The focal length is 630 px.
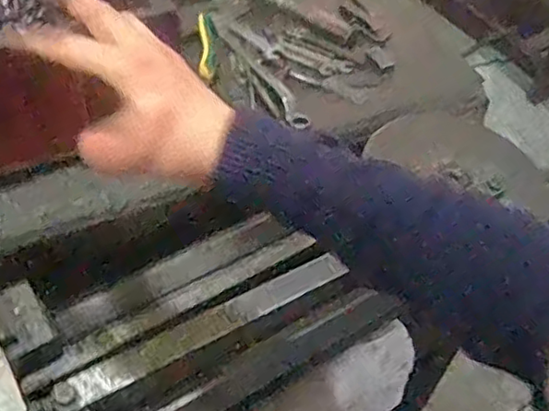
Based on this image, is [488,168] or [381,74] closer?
[488,168]

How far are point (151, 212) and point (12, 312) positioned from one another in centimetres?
15.1

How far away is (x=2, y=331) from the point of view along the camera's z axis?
0.507 metres

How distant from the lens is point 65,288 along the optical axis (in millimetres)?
549

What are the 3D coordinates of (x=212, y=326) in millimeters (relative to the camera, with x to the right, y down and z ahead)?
(-51, 100, 523)

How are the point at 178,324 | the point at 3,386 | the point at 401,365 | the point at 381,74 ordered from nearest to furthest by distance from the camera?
1. the point at 3,386
2. the point at 178,324
3. the point at 401,365
4. the point at 381,74

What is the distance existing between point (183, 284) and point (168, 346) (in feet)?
0.286

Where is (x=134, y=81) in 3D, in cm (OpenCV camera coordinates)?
(-7.9, -7.0, 35.1)

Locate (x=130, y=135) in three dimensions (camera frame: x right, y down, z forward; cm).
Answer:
(-8.0, -3.9, 34.6)

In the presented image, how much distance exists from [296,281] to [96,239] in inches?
7.44

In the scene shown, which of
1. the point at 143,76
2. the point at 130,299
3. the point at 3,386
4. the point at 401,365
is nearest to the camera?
the point at 143,76

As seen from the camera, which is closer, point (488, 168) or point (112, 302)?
point (112, 302)

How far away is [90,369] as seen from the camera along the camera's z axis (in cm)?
48.4

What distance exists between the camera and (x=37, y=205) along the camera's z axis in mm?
642

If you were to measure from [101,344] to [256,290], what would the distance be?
0.143m

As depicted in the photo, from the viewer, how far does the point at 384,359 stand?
68.0 cm

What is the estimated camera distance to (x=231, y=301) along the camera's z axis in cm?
53.0

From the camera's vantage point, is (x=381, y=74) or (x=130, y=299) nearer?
(x=130, y=299)

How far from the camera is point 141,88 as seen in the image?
35.1cm

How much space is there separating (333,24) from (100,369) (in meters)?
0.590

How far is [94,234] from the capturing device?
57.7 centimetres

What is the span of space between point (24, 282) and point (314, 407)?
31.7 centimetres

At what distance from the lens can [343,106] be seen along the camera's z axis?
30.29 inches
